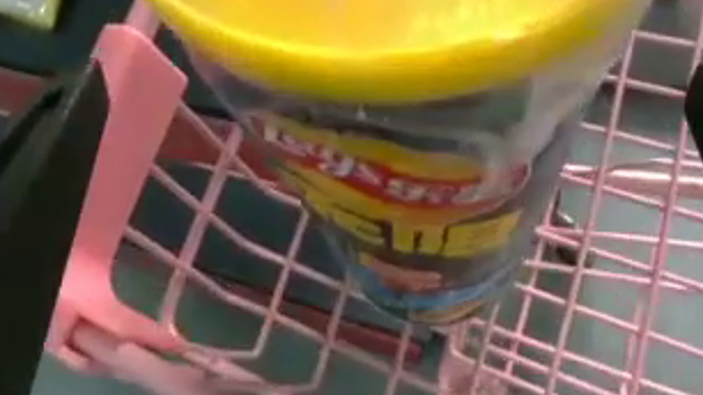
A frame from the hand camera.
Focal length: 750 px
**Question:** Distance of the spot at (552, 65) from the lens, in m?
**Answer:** About 0.081 m

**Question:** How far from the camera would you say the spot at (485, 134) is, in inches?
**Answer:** About 3.7 in

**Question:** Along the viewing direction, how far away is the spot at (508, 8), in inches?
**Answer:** About 2.9 in

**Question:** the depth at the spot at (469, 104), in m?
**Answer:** About 0.085 m

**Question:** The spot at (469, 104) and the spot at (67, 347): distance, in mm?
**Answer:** About 124 mm

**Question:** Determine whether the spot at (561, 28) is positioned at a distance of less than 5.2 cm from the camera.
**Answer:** No

